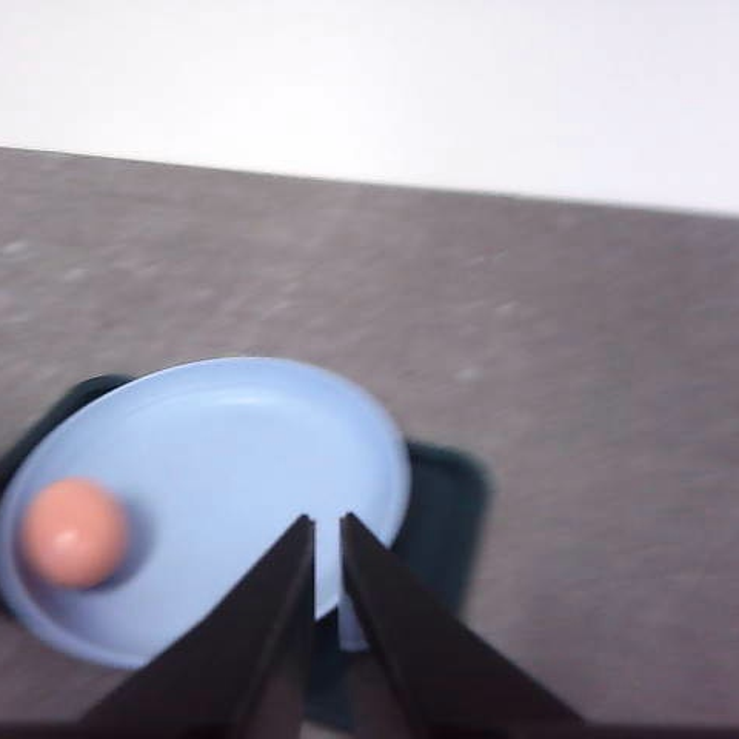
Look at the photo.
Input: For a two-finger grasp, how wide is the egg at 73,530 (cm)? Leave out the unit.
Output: 5.0
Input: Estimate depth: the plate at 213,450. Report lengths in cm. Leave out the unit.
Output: 40.0
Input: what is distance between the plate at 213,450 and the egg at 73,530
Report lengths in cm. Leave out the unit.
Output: 10.1
